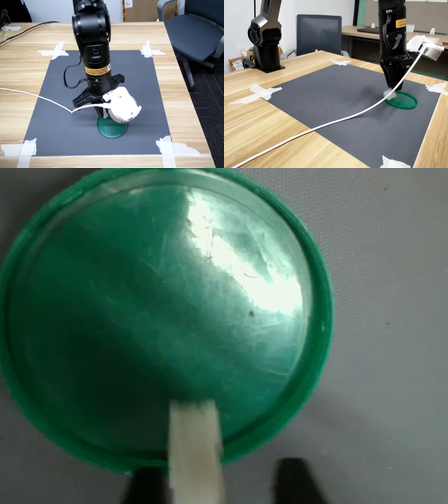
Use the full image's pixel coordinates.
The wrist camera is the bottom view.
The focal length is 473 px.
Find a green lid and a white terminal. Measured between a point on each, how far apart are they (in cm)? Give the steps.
Green lid: at (105, 323), depth ≈ 12.7 cm
White terminal: at (195, 446), depth ≈ 11.8 cm
Offset in the image plane ≈ 3.9 cm
Depth offset = 12.7 - 11.8 = 0.9 cm
Total distance = sqrt(offset in the image plane^2 + depth offset^2) = sqrt(3.9^2 + 0.9^2) = 4.0 cm
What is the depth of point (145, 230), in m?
0.121
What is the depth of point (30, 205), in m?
0.119
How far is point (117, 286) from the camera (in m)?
0.124
